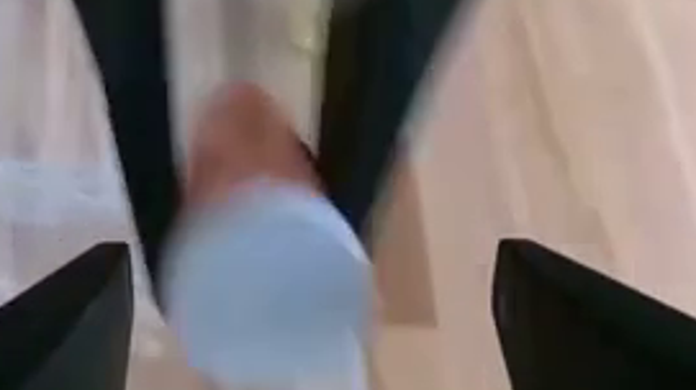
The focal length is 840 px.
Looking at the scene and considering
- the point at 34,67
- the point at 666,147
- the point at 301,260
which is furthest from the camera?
the point at 666,147

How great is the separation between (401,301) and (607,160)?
128 millimetres

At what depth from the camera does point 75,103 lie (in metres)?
0.379

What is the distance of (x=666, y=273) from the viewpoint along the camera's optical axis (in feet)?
1.322

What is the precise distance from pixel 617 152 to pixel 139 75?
1.143ft

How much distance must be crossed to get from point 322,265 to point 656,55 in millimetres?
379

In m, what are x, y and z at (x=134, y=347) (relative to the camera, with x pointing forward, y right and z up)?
(0.345, -0.090, -0.063)

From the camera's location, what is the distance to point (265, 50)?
0.408 meters

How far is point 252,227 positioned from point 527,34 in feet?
1.172

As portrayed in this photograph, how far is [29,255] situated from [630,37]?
321 mm

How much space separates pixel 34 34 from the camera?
38.8 cm

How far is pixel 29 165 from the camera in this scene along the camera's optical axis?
0.363 meters

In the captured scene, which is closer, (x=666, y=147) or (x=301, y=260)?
(x=301, y=260)

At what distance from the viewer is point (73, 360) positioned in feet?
0.258

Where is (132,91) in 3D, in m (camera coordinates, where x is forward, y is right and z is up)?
(0.113, -0.030, 0.015)

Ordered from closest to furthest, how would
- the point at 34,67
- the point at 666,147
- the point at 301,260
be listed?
the point at 301,260
the point at 34,67
the point at 666,147

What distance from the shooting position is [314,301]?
0.385 ft

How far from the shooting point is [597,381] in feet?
0.280

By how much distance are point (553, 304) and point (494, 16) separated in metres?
0.368

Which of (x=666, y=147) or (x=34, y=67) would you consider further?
(x=666, y=147)

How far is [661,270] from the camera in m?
0.402

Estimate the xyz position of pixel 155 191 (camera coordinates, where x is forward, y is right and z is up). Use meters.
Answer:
(0.118, -0.028, 0.001)
